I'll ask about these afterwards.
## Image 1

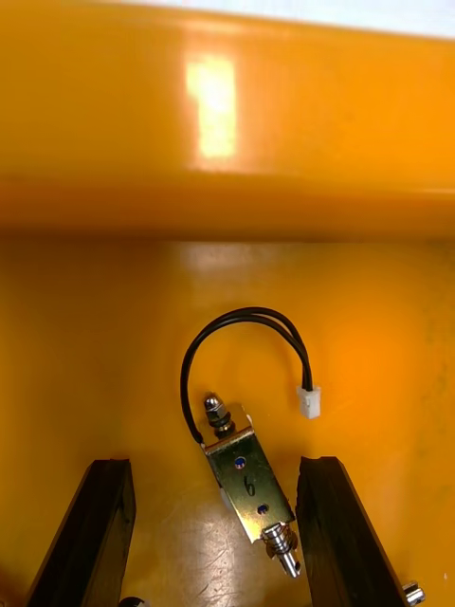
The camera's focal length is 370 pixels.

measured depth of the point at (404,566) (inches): 5.0
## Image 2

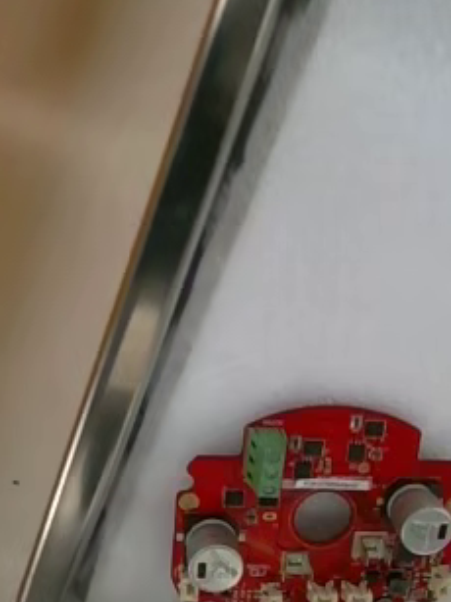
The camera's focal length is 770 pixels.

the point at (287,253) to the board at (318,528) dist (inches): 3.5
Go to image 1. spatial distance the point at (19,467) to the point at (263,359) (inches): 2.9
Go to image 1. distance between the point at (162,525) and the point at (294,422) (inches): 2.0
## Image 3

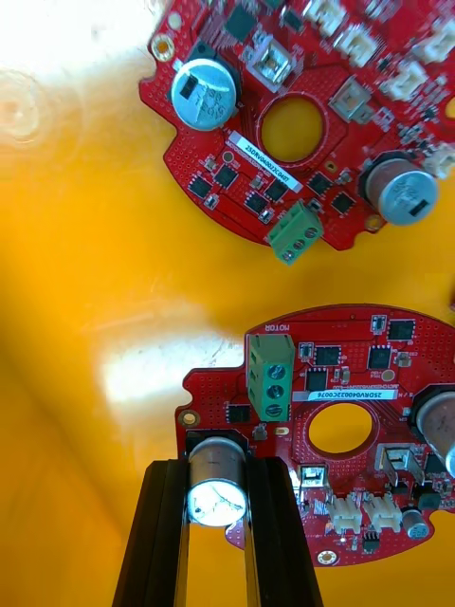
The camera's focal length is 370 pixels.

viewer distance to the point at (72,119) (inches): 4.4
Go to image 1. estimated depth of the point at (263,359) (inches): 4.3
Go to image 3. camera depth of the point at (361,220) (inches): 5.0
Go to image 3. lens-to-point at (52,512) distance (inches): 6.2
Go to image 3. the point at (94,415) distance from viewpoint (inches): 6.7
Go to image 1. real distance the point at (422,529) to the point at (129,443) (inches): 4.1
